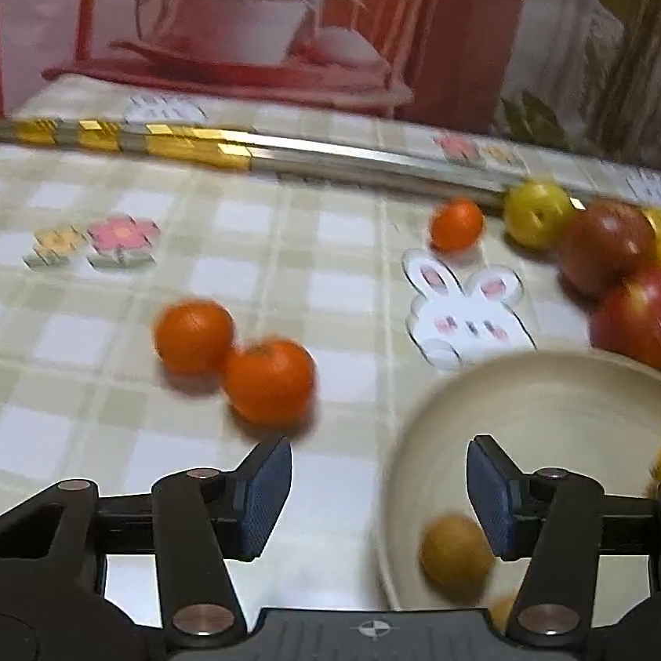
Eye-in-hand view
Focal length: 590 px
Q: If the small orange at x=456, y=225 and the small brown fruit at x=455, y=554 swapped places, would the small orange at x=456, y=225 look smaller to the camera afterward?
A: no
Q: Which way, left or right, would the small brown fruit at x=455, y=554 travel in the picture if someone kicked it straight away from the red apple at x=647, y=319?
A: left
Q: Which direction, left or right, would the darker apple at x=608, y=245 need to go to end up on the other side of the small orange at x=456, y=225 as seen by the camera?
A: left
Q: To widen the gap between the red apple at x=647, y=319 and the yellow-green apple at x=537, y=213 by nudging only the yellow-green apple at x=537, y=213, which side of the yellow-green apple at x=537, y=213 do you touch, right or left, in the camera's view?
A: right
